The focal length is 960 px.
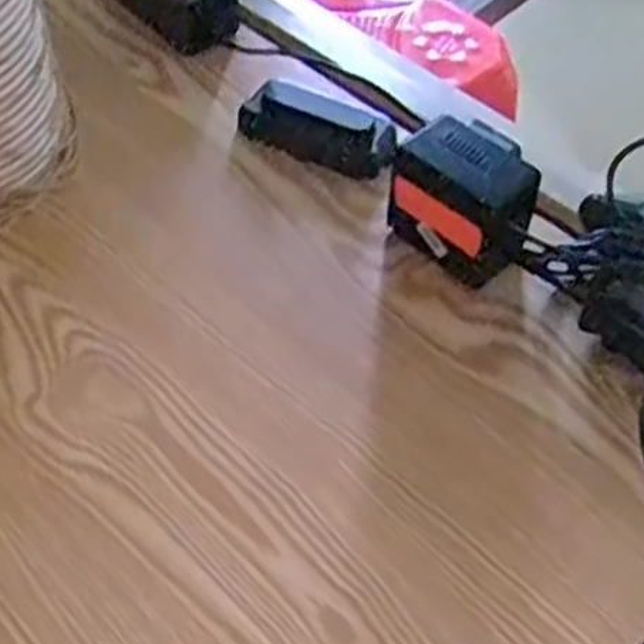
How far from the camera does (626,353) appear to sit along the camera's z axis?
1.799ft

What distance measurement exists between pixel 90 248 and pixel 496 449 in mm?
280

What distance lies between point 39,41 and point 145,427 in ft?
0.887

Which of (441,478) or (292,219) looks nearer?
(441,478)

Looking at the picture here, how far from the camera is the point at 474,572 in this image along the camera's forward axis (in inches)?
18.83

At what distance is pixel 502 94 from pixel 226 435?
67.9cm

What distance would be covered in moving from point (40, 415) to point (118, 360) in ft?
0.180

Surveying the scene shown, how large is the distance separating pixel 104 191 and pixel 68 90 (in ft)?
0.361

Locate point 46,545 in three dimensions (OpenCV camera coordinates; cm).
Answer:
(-13.9, 11.3, 47.7)

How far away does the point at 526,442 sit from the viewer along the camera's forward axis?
20.61 inches

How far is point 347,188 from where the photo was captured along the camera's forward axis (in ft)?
2.110

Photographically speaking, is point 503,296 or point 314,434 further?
point 503,296

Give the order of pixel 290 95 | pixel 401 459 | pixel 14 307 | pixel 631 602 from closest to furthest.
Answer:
pixel 631 602 < pixel 401 459 < pixel 14 307 < pixel 290 95

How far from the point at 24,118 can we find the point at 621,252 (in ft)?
1.242

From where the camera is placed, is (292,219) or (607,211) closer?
(607,211)

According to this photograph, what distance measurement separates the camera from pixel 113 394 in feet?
1.758

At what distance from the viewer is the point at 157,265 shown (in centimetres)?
59.8

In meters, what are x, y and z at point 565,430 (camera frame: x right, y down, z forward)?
(0.133, 0.059, 0.528)

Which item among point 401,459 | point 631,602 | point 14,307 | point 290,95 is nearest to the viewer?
point 631,602

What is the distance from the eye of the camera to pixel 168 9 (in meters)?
0.733

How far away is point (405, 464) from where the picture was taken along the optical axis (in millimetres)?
515

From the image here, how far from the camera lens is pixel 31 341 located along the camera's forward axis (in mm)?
555

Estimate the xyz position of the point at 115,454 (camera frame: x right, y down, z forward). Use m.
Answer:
(-0.111, 0.071, 0.511)
